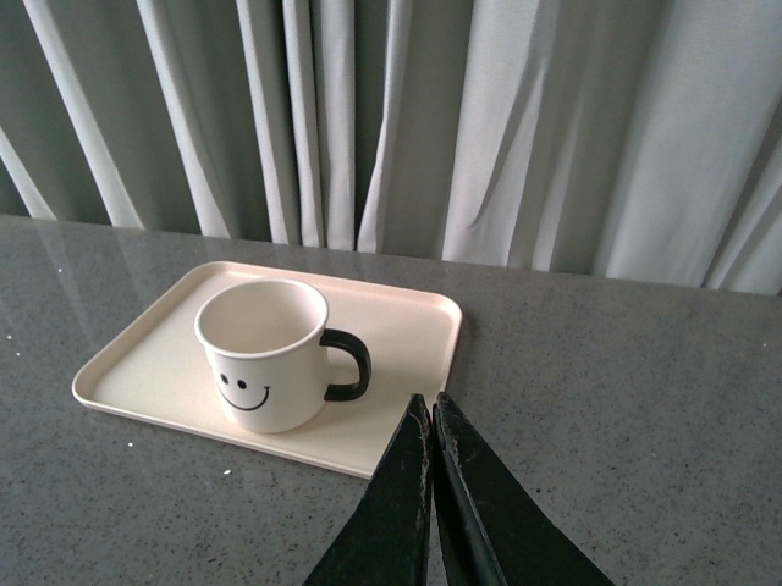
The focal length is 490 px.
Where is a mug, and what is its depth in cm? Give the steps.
Location: (262, 330)
Edge pixels: (256, 281), (311, 418)
Apparent size = √((311 − 256)² + (418 − 281)²) = 148 px
Actual size ≈ 11.7 cm
Distance from the camera = focal length × actual size / apparent size = 490 × 11.7 / 148 = 38.7 cm
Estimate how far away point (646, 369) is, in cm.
43.5
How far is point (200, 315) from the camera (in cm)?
35.1
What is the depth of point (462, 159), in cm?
50.4
